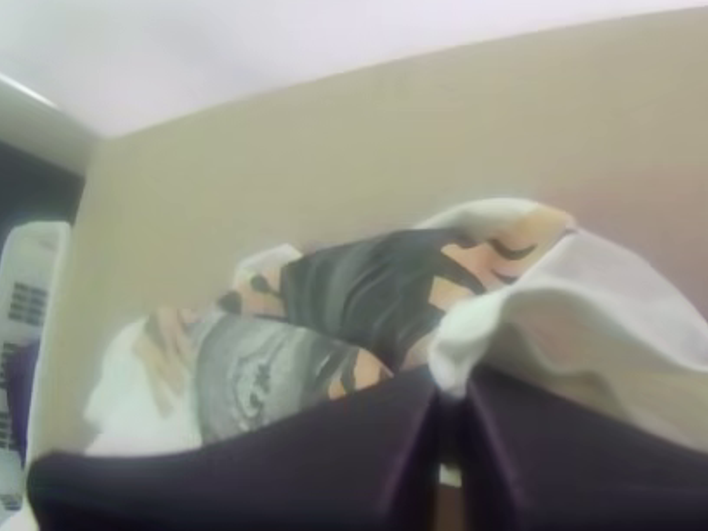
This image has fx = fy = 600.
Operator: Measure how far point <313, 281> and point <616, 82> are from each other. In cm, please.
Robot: 23.7
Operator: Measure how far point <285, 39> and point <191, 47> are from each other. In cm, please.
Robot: 15.7
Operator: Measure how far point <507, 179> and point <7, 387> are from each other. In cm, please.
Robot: 113.5
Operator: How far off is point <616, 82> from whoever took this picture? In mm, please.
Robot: 353
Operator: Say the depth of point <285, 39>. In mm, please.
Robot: 697
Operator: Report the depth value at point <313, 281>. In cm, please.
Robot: 37.3
